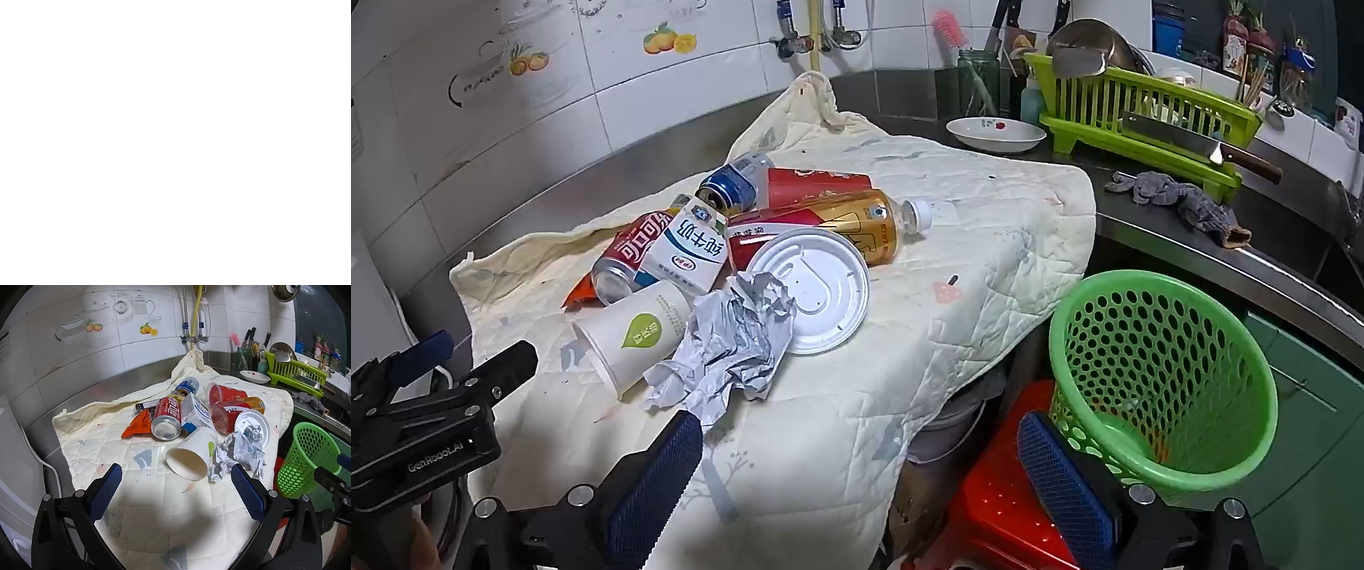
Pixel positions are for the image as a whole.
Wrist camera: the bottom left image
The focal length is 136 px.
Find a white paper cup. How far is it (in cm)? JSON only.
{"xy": [193, 453], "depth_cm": 18.8}
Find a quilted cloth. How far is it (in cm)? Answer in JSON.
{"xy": [92, 438], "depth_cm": 32.6}
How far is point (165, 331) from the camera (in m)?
0.524
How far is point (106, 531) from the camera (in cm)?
14.1
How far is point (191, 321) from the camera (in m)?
0.599
